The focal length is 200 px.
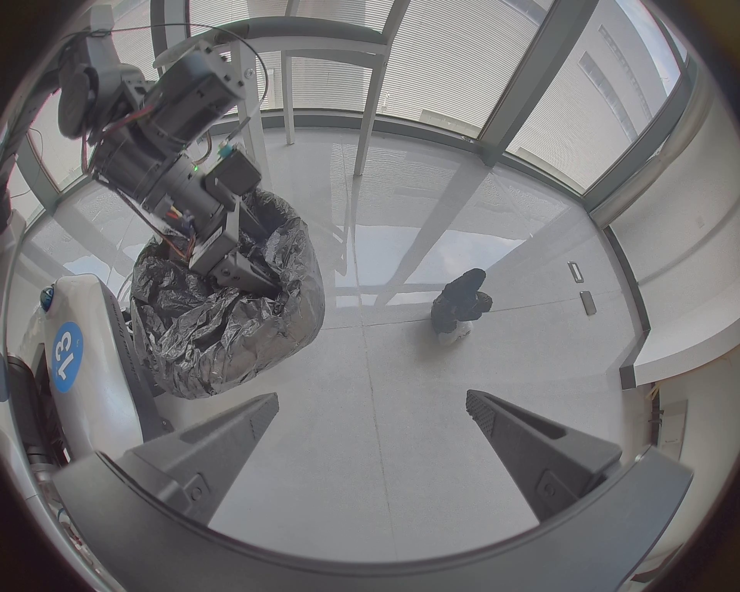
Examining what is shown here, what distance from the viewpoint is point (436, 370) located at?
423mm

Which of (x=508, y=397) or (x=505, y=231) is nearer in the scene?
(x=508, y=397)

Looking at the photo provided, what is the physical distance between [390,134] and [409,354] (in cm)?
96.5

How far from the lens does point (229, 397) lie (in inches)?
12.70

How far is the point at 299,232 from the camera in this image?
0.205 m

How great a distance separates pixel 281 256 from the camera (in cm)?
18.5

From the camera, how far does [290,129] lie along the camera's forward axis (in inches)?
23.14

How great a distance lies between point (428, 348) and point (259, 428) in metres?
0.415

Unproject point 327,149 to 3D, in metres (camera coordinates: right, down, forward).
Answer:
(-0.166, -0.573, 0.660)

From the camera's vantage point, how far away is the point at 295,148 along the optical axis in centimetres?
63.3

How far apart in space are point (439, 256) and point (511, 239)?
382 millimetres

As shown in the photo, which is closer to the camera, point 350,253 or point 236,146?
point 236,146

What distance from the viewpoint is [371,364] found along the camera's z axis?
1.328ft

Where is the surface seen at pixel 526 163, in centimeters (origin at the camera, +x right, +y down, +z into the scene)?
(104.0, -88.1, 95.3)

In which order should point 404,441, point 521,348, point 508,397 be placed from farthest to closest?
point 521,348 > point 508,397 > point 404,441

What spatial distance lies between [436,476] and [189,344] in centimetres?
50.3

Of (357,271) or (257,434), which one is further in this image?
(357,271)

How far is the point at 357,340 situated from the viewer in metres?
0.419

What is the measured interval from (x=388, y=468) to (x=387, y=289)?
39.7 centimetres

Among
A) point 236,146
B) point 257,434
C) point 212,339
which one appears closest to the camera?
point 257,434

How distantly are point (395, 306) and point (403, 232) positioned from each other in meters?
0.229

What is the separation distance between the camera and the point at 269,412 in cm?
8.0

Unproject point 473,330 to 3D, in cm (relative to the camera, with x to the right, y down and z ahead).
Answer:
(26.7, 8.7, 47.8)
